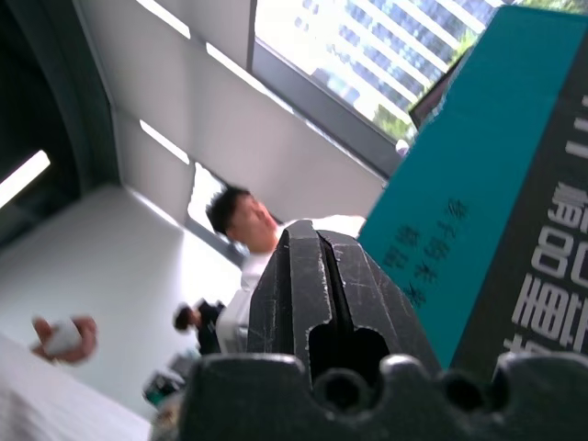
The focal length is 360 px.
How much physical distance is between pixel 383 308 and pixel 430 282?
9.8 cm

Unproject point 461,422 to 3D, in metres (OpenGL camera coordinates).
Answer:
(0.023, -0.028, -0.049)

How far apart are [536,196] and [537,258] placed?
0.100 feet

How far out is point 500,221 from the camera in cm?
16.2

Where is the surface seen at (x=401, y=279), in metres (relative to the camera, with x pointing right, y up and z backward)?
(0.047, -0.026, -0.154)

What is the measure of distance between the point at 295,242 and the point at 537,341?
4.81 inches

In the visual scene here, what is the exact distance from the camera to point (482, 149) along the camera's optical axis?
0.584ft

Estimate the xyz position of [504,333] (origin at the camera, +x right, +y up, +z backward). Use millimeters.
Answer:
(87, -47, -148)

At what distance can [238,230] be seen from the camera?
115.3cm

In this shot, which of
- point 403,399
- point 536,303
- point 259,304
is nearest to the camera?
point 403,399

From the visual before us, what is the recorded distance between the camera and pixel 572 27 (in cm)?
20.4

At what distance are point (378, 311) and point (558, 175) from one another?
157 mm

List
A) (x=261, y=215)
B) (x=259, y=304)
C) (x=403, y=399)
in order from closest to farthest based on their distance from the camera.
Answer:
(x=403, y=399) < (x=259, y=304) < (x=261, y=215)

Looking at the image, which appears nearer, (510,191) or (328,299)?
(328,299)

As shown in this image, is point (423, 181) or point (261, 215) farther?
point (261, 215)

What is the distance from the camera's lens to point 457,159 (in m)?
0.176

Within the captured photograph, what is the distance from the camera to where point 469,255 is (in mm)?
157

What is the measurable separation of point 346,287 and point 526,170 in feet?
0.489

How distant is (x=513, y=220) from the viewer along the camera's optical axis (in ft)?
0.534

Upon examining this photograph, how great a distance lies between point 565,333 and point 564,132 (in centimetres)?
9.9

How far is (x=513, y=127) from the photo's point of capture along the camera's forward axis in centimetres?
18.3

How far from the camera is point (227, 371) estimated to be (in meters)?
0.054

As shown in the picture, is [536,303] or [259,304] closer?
[259,304]
